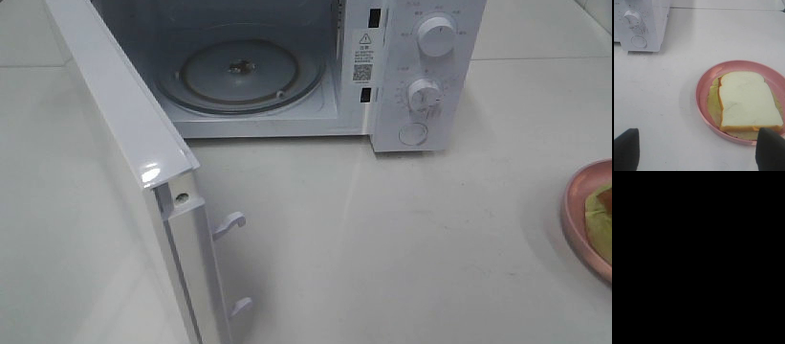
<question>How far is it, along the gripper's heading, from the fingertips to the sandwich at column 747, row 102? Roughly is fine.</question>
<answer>24 cm</answer>
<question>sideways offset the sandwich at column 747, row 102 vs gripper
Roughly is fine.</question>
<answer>right 10 cm</answer>
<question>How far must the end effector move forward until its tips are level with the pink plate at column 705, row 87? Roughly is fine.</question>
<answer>32 cm</answer>
